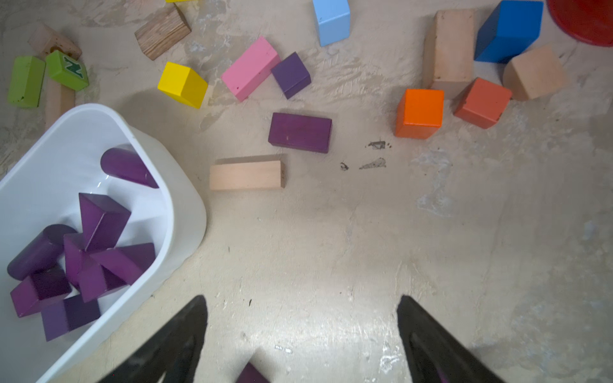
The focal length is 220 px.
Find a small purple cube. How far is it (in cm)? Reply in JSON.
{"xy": [290, 72], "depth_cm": 21.9}
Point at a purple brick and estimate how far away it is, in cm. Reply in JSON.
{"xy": [297, 132], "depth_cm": 21.2}
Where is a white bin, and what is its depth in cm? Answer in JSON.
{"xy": [58, 170], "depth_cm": 22.7}
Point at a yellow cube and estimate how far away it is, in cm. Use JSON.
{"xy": [182, 84], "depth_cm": 22.2}
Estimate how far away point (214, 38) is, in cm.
25.8
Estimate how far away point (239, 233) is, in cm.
22.7
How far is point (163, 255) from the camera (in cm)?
17.3
